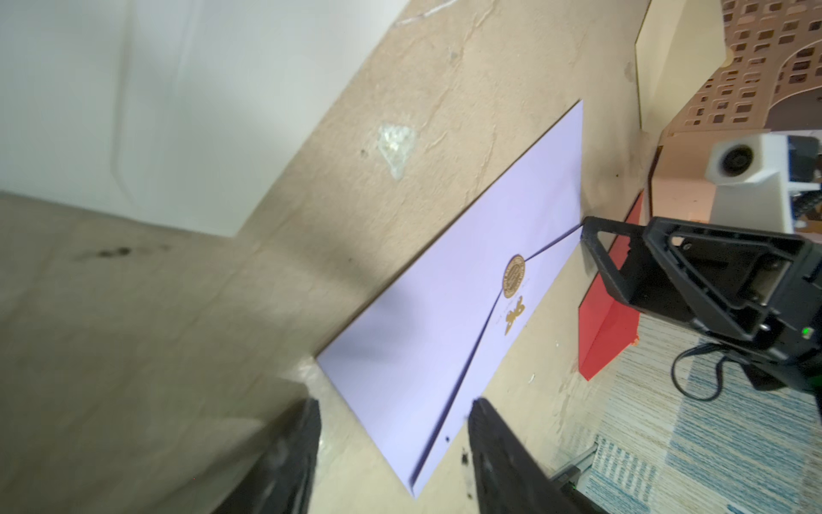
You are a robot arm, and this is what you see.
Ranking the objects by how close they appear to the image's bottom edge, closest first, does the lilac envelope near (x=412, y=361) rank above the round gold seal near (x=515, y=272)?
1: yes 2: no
1
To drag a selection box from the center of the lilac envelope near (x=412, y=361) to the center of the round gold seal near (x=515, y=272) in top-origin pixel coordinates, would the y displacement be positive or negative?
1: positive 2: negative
2
